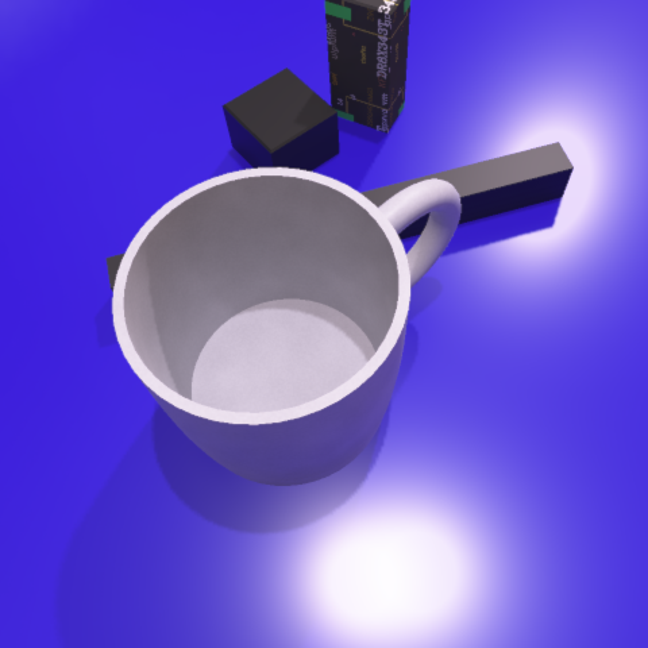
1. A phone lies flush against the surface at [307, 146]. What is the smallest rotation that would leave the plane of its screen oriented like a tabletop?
~90 degrees
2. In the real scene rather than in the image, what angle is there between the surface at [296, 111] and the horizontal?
~0 degrees
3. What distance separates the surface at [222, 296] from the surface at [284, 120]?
~3 inches
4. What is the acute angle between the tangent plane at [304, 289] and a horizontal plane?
~83 degrees
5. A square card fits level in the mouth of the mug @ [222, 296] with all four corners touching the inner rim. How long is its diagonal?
~3 inches
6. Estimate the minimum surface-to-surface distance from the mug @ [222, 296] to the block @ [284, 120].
~2 inches
